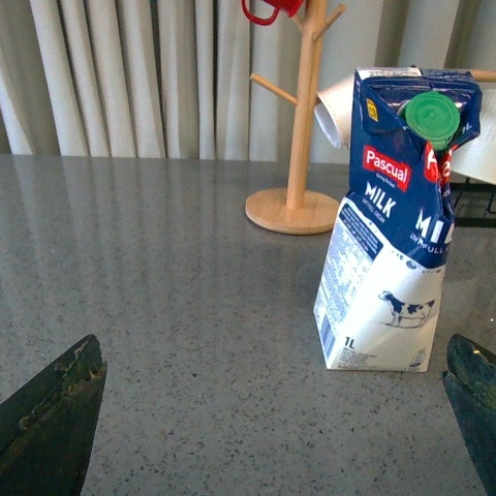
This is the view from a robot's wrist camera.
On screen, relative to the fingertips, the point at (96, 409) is lower.
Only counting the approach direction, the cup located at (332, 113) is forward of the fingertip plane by 0.389m.
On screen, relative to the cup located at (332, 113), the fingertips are lower.
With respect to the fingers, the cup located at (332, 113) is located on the right.
